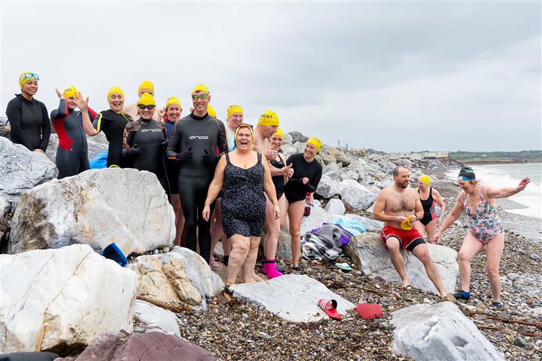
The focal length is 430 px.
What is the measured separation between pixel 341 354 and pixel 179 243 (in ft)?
9.75

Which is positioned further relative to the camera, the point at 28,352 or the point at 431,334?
the point at 431,334

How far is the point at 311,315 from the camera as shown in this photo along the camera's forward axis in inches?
206

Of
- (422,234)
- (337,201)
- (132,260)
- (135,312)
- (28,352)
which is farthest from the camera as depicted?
(337,201)

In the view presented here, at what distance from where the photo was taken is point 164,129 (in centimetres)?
624

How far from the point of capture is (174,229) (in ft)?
18.8

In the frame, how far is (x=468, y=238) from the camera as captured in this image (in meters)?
6.95

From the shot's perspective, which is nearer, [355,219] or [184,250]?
[184,250]

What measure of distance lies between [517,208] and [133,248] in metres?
23.2

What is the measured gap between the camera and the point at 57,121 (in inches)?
251

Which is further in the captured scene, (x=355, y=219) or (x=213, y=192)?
(x=355, y=219)

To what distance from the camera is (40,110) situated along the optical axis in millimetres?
6766

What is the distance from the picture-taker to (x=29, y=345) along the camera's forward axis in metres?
2.88

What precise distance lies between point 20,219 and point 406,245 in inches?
216

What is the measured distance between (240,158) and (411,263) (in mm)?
3688

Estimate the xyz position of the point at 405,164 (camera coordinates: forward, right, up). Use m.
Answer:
(45.47, 14.11, 1.71)

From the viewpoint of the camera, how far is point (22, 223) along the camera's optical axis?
190 inches

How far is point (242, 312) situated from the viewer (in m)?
5.02

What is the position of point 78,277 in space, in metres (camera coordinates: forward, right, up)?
(3.43, -1.52, -0.77)

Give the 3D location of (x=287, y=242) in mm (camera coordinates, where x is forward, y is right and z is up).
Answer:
(7953, 305, -1144)

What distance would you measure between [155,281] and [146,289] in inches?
6.6

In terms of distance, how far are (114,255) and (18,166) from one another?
8.39ft

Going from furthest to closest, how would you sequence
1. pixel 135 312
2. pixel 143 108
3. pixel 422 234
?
pixel 422 234
pixel 143 108
pixel 135 312
